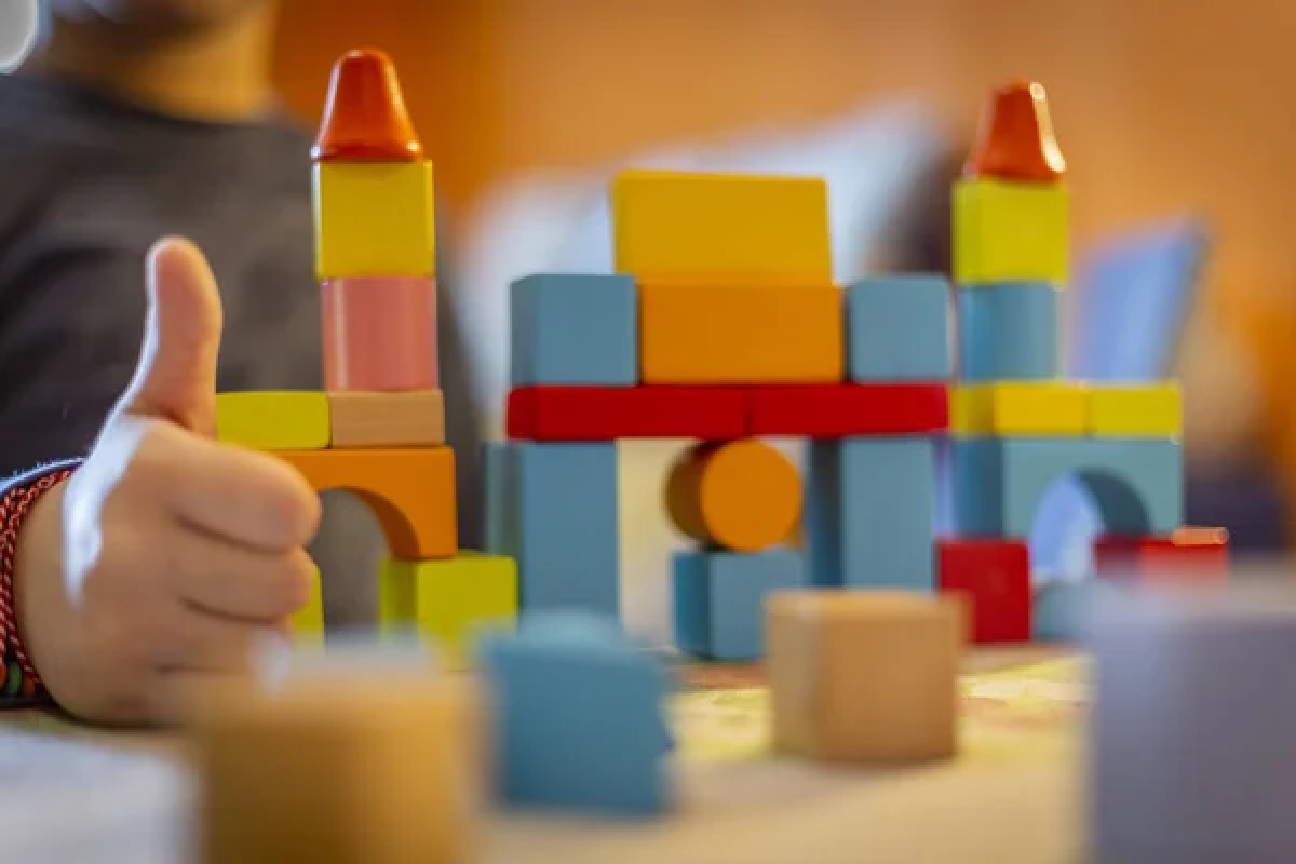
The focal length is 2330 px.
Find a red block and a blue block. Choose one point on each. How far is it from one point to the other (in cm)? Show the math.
Red block: pixel (625, 413), depth ~ 54.5 cm
Blue block: pixel (1042, 463), depth ~ 58.5 cm
Offset across the image ~ 10.5 cm
Depth offset = 58.5 - 54.5 = 4.0 cm
Straight-line distance = sqrt(offset across the image**2 + depth offset**2) = sqrt(10.5**2 + 4.0**2) = 11.2 cm
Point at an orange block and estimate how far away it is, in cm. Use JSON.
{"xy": [739, 333], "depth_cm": 55.7}
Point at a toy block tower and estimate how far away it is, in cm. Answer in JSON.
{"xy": [379, 361], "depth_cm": 53.1}
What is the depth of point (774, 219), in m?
0.567
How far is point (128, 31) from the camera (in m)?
0.666
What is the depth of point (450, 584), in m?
0.526
